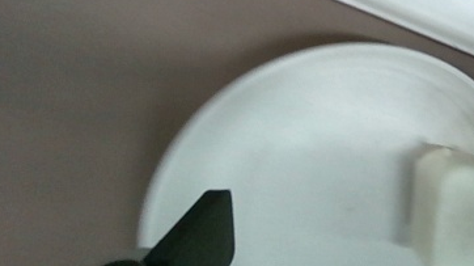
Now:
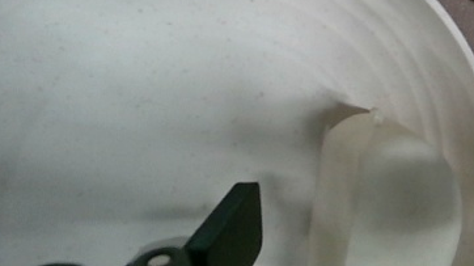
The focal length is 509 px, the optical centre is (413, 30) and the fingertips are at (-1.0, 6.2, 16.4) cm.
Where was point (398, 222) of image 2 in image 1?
[463, 215]
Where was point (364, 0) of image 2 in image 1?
[432, 84]
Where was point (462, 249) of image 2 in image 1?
out of view
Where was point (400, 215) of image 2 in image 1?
[463, 211]
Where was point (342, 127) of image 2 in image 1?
[426, 159]
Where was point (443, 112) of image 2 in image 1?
out of view
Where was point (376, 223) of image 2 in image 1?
[450, 216]
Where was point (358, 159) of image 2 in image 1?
[437, 180]
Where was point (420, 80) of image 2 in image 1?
[472, 125]
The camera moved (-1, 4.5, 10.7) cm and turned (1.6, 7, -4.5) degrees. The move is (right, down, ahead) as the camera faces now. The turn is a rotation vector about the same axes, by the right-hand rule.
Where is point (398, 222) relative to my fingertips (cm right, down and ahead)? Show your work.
Match in image 1: (463, 215)
Lens distortion: small, but the parallax is too slight for a reliable depth
Estimated depth ≈ 14.9 cm
Right of the camera = (x - centre x) · depth / focal length = (398 - 413) · 14.9 / 509 = -0.4 cm
Down from the camera = (y - centre y) · depth / focal length = (222 - 30) · 14.9 / 509 = 5.6 cm
From the fingertips = (right, down, depth) - fingertips = (-0.4, 5.6, 14.9) - (-1.0, 6.2, 16.4) = (0.6, -0.6, -1.5) cm
Between the fingers? yes
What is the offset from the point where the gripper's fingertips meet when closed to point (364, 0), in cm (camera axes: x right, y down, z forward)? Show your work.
Match in image 1: (432, 84)
Lens distortion: small
With the camera's turn undone = (432, 84) rotated by (-1.6, -7, 4.5) degrees = (365, 98)
Parallax in y = 98 - 0 = 98 px
Pixels from centre = 98 - 30 = 68 px
Depth = (focal length · move down - pixels from centre · move ahead) / parallax = (509 · 4.5 - 68 · 10.7) / 98 = (2290.5 - 727.6) / 98 = 1562.9 / 98 = 15.9 cm
Right of the camera = (x - centre x) · depth / focal length = (364 - 413) · 15.9 / 509 = -1.5 cm
Down from the camera = (y - centre y) · depth / focal length = (0 - 30) · 15.9 / 509 = -0.9 cm
From the fingertips = (right, down, depth) - fingertips = (-1.5, -0.9, 15.9) - (-1.0, 6.2, 16.4) = (-0.5, -7.1, -0.5) cm
Between the fingers? no
